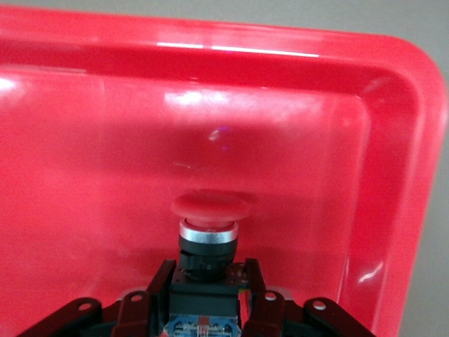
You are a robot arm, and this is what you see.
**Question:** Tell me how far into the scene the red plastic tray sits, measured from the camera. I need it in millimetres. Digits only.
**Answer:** 158

